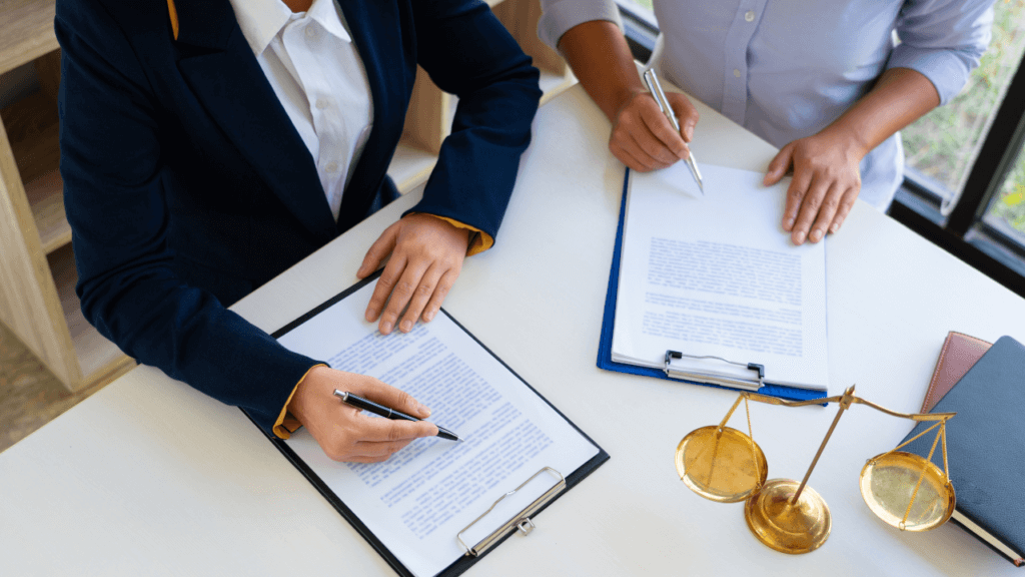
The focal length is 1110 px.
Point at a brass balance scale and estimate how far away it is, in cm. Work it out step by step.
Position in the image: (800, 503)
Opposite edges: (677, 470), (953, 489)
Apparent span = sqrt((953 - 677)^2 + (489 - 470)^2) = 277 px
Physical span ≈ 23.9 cm
Depth = focal length * physical span / apparent span = 1110 * 23.9 / 277 = 95.8 cm
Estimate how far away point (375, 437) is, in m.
0.984
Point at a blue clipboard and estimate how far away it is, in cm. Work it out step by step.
Position in the image: (657, 372)
Opposite edges: (608, 287), (811, 399)
Apparent span = sqrt((811 - 608)^2 + (399 - 287)^2) = 232 px
Physical span ≈ 22.7 cm
Depth = focal length * physical span / apparent span = 1110 * 22.7 / 232 = 108.6 cm
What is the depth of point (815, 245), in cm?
120.5
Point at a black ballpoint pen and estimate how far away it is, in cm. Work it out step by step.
Position in the image: (386, 412)
Opposite edges: (334, 393), (461, 439)
Apparent span = sqrt((461 - 334)^2 + (439 - 393)^2) = 135 px
Physical span ≈ 12.1 cm
Depth = focal length * physical span / apparent span = 1110 * 12.1 / 135 = 99.5 cm
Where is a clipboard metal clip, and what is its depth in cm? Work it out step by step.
Position in the image: (515, 520)
Opposite edges: (465, 553), (564, 478)
Apparent span = sqrt((564 - 465)^2 + (553 - 478)^2) = 124 px
Physical span ≈ 10.9 cm
Depth = focal length * physical span / apparent span = 1110 * 10.9 / 124 = 97.6 cm
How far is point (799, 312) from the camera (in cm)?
113.3
